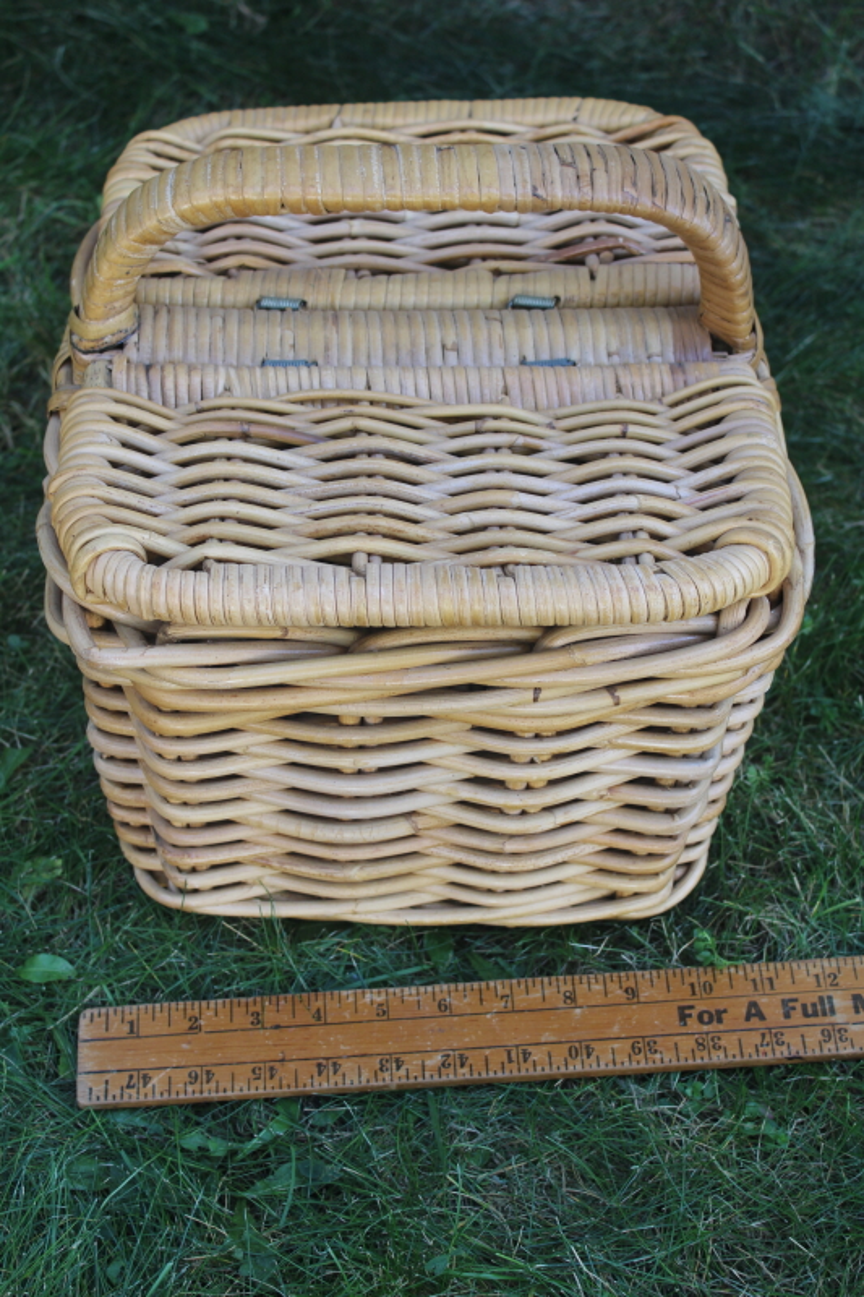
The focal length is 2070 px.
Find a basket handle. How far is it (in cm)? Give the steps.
Location: (417, 192)
Edge pixels: (106, 226), (723, 201)
Apparent size = √((723 − 106)² + (226 − 201)²) = 618 px
Physical size ≈ 24.1 cm
Depth = focal length × physical size / apparent size = 2070 × 24.1 / 618 = 80.7 cm
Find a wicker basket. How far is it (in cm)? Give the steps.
Location: (422, 508)
Edge pixels: (409, 106), (428, 923)
Apparent size = √((428 − 409)² + (923 − 106)²) = 817 px
Physical size ≈ 33.2 cm
Depth = focal length × physical size / apparent size = 2070 × 33.2 / 817 = 84.1 cm
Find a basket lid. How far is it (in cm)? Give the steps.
Location: (425, 505)
Edge pixels: (55, 505), (788, 498)
Apparent size = √((788 − 55)² + (505 − 498)²) = 733 px
Physical size ≈ 28.9 cm
Depth = focal length × physical size / apparent size = 2070 × 28.9 / 733 = 81.6 cm
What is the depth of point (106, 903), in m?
0.956
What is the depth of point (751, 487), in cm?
82.7
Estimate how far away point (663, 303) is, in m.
0.914
